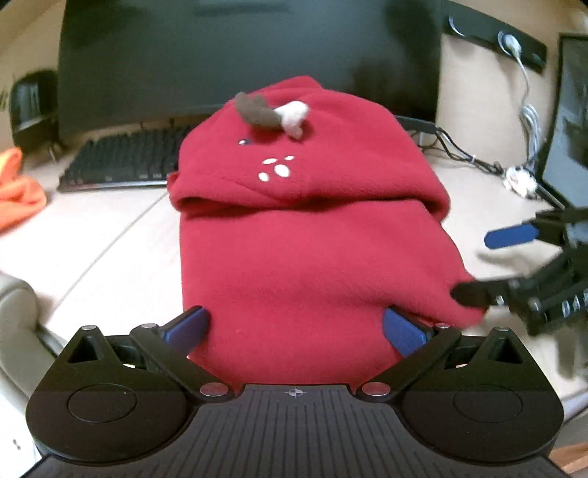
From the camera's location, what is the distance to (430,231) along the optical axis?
16.4cm

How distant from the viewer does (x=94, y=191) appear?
1.138 ft

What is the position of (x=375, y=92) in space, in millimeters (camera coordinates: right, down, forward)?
(111, -196, 323)

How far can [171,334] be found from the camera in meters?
0.092

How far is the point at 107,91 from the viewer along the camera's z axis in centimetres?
34.9

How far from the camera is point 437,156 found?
537 millimetres

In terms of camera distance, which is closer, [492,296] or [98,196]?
[492,296]

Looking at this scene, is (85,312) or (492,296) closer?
(492,296)

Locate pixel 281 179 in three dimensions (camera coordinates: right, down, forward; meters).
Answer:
(-0.008, -0.038, 0.177)

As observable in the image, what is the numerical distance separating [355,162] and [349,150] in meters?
0.015

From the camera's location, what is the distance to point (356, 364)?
111 millimetres

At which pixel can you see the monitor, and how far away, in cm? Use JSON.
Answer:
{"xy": [250, 55], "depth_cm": 31.8}

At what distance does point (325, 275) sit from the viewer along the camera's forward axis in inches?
5.28

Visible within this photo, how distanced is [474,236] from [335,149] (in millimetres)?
217

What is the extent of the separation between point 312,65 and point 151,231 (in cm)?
29.2

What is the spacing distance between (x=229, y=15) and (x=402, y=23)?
243mm

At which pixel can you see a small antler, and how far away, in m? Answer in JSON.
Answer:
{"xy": [257, 111], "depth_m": 0.186}

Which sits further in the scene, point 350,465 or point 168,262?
point 168,262

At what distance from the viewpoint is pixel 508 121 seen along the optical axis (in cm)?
44.8
